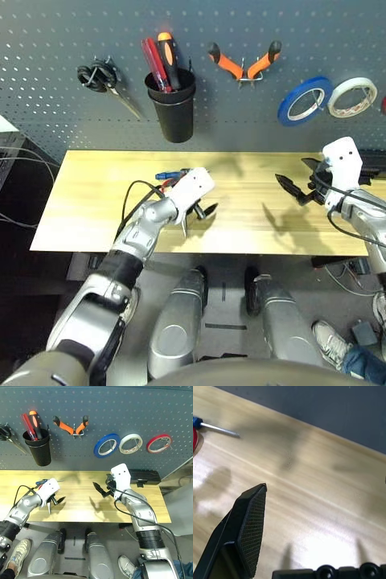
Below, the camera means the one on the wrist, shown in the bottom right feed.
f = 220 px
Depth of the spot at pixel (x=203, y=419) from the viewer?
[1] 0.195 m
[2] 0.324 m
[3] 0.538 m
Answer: 2
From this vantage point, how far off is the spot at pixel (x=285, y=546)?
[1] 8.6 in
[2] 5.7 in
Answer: 1
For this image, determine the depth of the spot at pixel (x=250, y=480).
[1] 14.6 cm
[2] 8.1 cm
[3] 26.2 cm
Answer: 3
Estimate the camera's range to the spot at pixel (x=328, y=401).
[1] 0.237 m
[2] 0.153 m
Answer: 1
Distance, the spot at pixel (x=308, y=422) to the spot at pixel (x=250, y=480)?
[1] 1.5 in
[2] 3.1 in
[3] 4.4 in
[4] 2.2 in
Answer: 3
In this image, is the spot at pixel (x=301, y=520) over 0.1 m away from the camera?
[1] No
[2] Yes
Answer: 2
